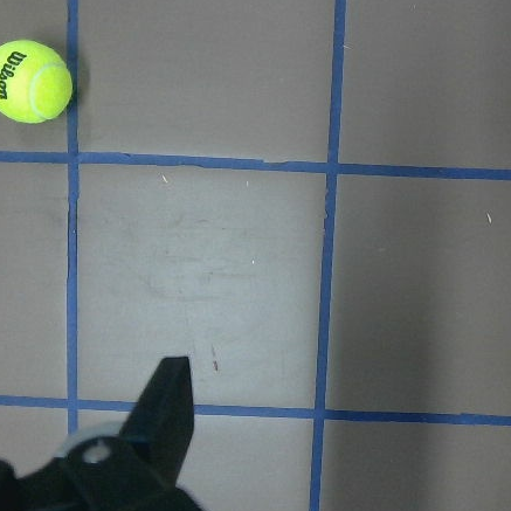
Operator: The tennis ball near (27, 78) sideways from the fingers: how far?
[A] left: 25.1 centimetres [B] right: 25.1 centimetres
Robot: A
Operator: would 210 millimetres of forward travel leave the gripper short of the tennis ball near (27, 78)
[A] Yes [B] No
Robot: A
